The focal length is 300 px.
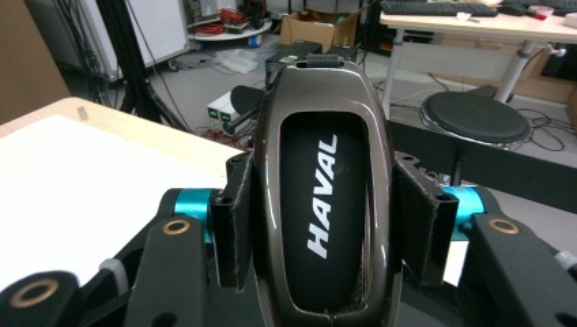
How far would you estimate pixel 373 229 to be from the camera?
0.254ft

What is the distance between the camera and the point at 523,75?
6.533 ft

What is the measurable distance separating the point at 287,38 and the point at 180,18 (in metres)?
0.872

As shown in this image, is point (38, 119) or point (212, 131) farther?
point (212, 131)

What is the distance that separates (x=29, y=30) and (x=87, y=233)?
1743mm

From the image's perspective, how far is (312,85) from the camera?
0.090 meters

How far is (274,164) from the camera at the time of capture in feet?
0.258

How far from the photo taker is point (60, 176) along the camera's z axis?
424 millimetres

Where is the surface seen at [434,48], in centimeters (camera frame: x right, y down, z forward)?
(76.4, -59.8, 153.5)

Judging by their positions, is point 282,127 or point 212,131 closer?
point 282,127

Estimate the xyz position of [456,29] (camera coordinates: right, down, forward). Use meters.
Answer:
(0.613, -0.487, 1.070)

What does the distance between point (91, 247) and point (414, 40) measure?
182.3 centimetres

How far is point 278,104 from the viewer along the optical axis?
0.284 feet

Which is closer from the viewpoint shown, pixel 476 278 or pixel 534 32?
pixel 476 278

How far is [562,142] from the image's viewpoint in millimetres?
1642

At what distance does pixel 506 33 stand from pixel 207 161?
1146mm

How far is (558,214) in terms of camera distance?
1.240m

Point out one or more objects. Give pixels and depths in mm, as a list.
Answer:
- dark glossy key fob (320, 123): 85 mm
